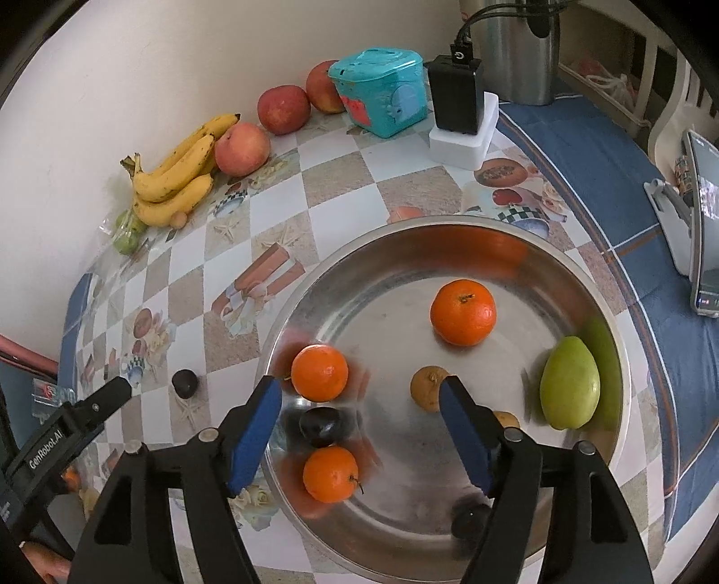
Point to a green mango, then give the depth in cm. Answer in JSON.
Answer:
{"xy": [570, 383], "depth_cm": 11.2}

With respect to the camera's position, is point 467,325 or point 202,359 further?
point 202,359

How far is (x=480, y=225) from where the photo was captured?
0.16m

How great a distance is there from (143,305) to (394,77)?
1.308 feet

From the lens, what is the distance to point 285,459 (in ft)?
0.50

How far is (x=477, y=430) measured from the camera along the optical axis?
7.2 cm

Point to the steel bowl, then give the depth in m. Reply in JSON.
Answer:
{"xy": [472, 234], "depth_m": 0.161}

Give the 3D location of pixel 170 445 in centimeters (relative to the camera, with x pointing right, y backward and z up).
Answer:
(-19.5, -21.2, -14.2)

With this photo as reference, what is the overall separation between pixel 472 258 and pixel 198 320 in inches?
9.93

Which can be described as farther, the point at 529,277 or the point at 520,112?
the point at 520,112

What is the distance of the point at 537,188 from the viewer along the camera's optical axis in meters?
0.19

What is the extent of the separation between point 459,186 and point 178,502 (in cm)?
40.6

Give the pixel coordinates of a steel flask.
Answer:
(517,50)

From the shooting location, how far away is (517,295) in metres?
0.16

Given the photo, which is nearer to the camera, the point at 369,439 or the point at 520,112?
the point at 369,439

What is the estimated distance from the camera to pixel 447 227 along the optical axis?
0.16 meters

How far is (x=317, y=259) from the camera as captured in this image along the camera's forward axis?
0.727 ft

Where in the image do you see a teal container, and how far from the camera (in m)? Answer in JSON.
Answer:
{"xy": [382, 92], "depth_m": 0.198}

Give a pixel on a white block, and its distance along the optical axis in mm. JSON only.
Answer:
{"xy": [458, 150], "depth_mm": 198}

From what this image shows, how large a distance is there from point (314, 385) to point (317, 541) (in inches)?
3.95

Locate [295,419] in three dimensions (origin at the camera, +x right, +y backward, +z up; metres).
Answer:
(-0.042, -0.172, -0.074)

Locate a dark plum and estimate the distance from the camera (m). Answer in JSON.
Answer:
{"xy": [321, 427], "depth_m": 0.154}

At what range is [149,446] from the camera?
216mm
